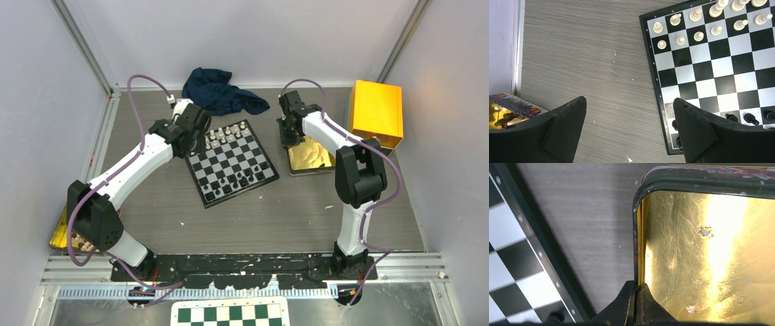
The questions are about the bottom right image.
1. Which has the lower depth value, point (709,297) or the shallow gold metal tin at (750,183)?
The shallow gold metal tin at (750,183)
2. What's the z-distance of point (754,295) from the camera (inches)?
7.1 inches
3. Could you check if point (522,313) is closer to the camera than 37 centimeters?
Yes
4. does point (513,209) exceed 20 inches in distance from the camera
No
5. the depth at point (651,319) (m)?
0.078 meters
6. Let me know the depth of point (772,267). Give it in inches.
6.5 inches
